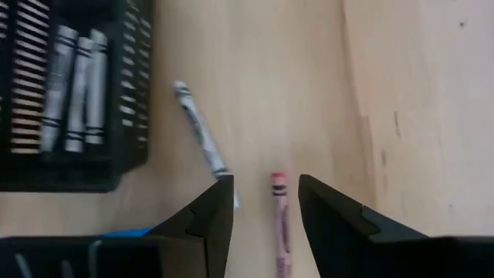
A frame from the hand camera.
Input: If the robot visits the pink-tipped crayon at pixel (280, 189) first and then the grey-white crayon at pixel (182, 92), which way does it travel between them, right or left?
Output: left
Input: If someone who confuses left with right were asked to point at the object on the right here, which would they point at, the pink-tipped crayon at pixel (280, 189) or the grey-white crayon at pixel (182, 92)?
Output: the grey-white crayon
